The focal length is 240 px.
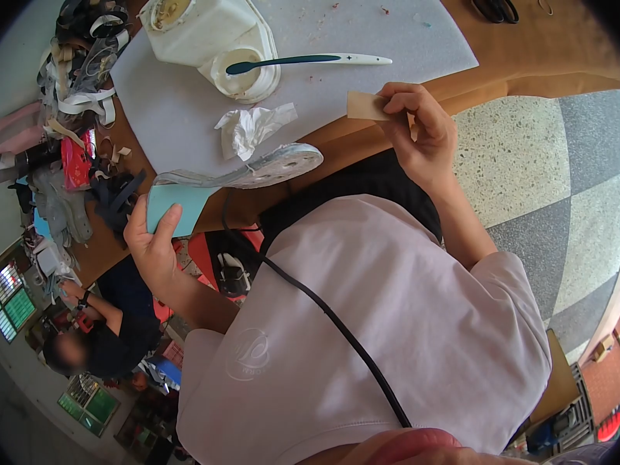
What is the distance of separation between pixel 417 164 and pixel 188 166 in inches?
11.82

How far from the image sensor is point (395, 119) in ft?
0.649

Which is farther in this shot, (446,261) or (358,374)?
(446,261)

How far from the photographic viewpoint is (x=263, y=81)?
227mm

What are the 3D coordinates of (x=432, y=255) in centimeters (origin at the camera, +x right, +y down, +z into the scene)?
(11.0, 2.0, 19.3)

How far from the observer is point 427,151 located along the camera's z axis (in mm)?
188

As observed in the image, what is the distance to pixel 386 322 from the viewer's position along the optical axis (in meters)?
0.157

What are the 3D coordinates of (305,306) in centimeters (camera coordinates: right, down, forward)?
(-0.3, 5.9, 18.6)

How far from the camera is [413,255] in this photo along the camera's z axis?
0.190 m

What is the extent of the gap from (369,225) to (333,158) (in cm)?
18.3

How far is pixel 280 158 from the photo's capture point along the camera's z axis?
0.128 m

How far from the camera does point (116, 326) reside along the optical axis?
2.413ft

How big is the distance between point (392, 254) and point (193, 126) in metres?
0.309

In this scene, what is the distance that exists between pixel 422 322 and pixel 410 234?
8.5 centimetres

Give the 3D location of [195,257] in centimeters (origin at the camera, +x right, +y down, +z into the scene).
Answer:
(-38.1, 8.0, 72.9)

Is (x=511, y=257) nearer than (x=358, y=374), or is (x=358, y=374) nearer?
(x=358, y=374)

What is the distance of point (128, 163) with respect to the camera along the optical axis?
1.162 ft

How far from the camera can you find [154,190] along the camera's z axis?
0.178m

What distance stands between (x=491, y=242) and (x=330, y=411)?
32.4 cm

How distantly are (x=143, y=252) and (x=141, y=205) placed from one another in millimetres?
48
